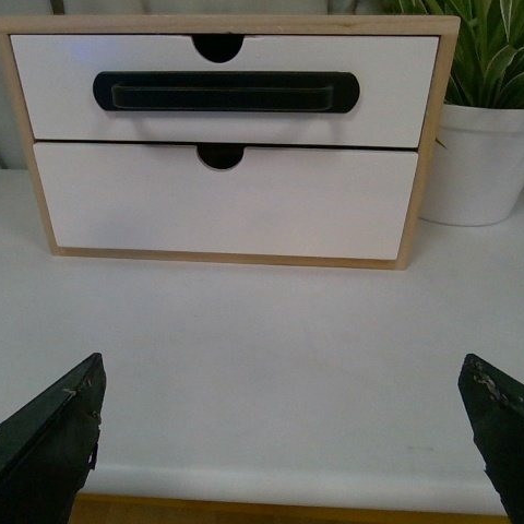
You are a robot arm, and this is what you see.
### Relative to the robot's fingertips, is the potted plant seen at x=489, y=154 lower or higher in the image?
Higher

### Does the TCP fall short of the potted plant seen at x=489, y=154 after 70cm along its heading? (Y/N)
N

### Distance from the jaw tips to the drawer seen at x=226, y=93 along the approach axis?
261mm

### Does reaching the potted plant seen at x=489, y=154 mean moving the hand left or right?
Right

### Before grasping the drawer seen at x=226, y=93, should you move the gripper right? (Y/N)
N

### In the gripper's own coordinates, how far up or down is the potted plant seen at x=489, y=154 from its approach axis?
50mm down

